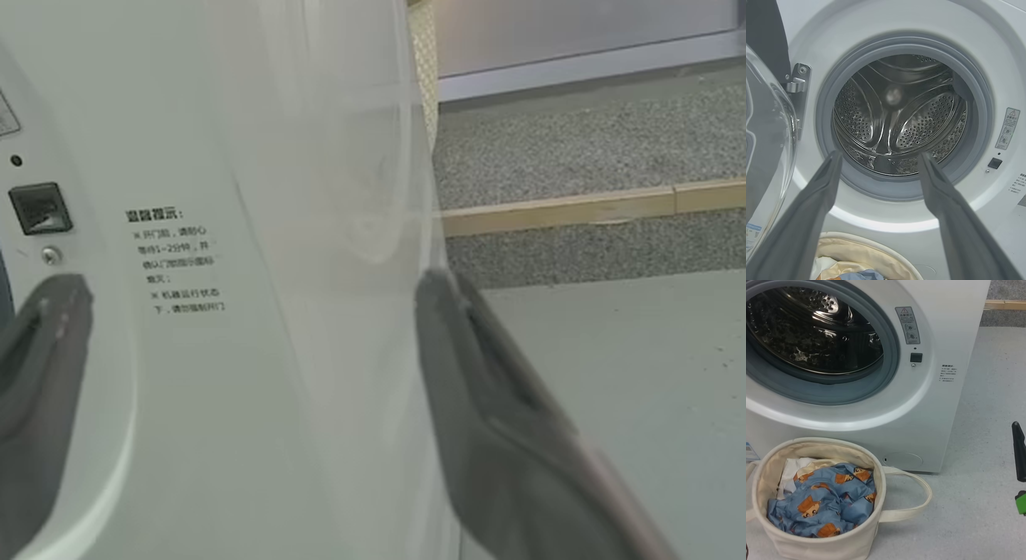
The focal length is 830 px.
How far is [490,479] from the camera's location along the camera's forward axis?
0.09 meters

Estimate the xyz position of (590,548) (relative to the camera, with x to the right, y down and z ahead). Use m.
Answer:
(0.019, 0.023, 0.079)

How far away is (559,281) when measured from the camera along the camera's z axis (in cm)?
106.7

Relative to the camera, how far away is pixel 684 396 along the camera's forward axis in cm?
88.1

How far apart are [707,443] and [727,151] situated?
0.38 metres

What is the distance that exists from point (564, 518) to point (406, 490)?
461 millimetres

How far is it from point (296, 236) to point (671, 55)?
101.4 cm

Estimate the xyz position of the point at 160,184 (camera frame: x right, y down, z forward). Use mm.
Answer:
(-78, -34, 295)

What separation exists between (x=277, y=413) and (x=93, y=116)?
0.468 ft

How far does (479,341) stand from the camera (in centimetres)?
10.1

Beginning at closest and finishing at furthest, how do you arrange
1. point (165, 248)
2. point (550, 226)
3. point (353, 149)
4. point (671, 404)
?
1. point (165, 248)
2. point (353, 149)
3. point (671, 404)
4. point (550, 226)

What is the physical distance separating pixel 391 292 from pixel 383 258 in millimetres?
22

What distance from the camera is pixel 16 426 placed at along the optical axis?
0.08m

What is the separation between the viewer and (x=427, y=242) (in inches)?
27.88

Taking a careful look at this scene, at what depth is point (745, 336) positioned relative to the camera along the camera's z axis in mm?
936

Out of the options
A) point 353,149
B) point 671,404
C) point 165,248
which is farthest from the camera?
point 671,404

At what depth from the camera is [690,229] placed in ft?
3.33

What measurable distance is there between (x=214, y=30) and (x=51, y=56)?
61mm

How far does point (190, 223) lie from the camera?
0.30 m

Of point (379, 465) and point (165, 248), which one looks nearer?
point (165, 248)

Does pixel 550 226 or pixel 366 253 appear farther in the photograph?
pixel 550 226

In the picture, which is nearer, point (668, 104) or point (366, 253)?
point (366, 253)

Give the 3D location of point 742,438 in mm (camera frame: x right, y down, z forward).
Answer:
(331, 140, 823)
